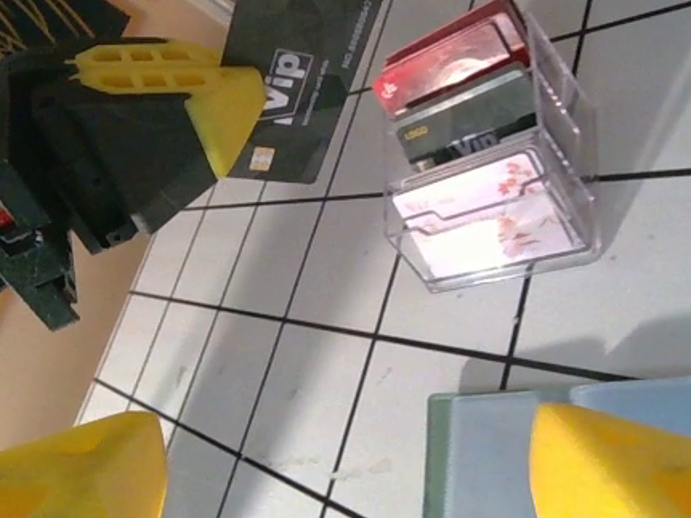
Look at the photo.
Question: Which horizontal and vertical shift centers the end effector on the dark card at <300, 76>? (Unit: millimeters) A rough figure will do.
Answer: left: 14 mm, up: 11 mm

Question: What forward distance along the gripper's pointing direction separates the fingertips from the box at <494, 151>? (Unit: millimeters) A rough figure will do.
Answer: 226 mm

Question: How far ahead, along the approach direction, is the card holder at <483, 461> from the gripper fingers? (Unit: millimeters) A rough figure will do.
Answer: 145 mm

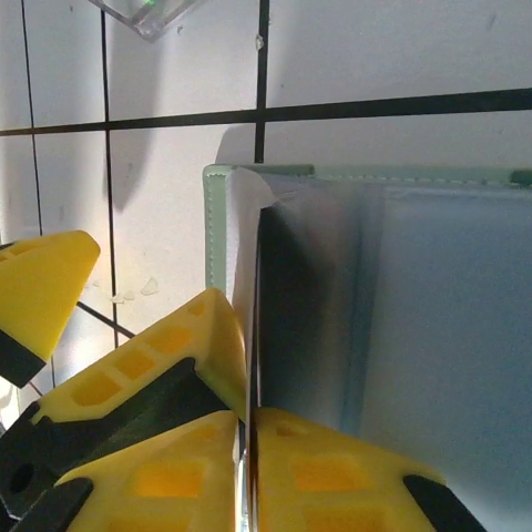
Question: Which horizontal and vertical shift centers the end effector on the card holder at <457, 311>? (Unit: millimeters) A rough figure will do.
Answer: right: 47 mm, up: 22 mm

Question: What forward distance along the gripper's pointing direction separates the fingertips from the dark strip at <279, 311>? (Unit: millimeters) A rough figure will do.
Answer: 42 mm

Question: How far ahead, along the approach direction, is the card holder at <457, 311> from the gripper fingers? (Unit: millimeters) A rough figure will do.
Answer: 13 mm

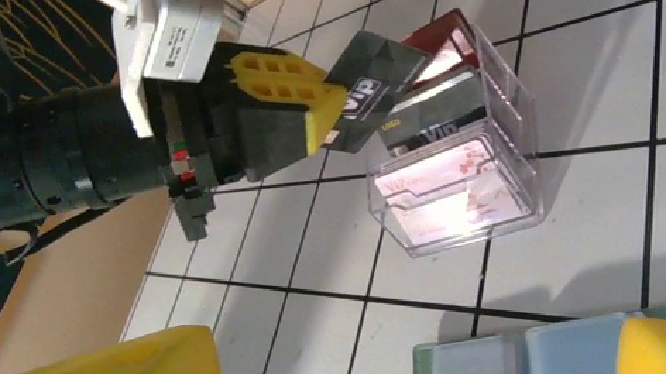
Question: What forward distance along the gripper's pointing direction separates the fingertips from the dark card at <378, 78>? (Unit: millimeters) A rough figure will do.
Answer: 229 mm

